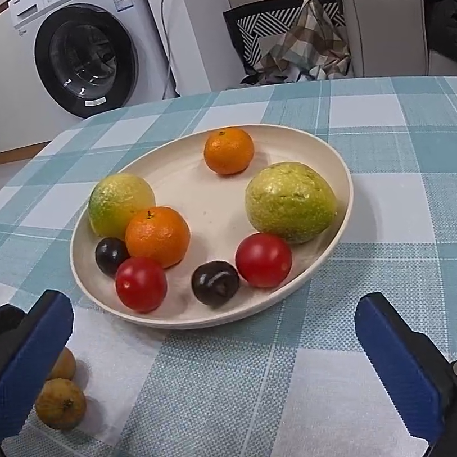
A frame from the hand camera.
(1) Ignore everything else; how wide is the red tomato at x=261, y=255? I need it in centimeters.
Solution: about 3.1 cm
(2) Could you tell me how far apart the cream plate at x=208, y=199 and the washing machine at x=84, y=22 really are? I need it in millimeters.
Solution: about 1160 mm
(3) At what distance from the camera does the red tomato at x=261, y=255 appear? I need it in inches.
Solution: about 7.2 in
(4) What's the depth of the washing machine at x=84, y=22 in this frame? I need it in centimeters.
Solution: about 109.5 cm
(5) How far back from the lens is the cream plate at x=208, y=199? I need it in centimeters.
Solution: about 27.6 cm
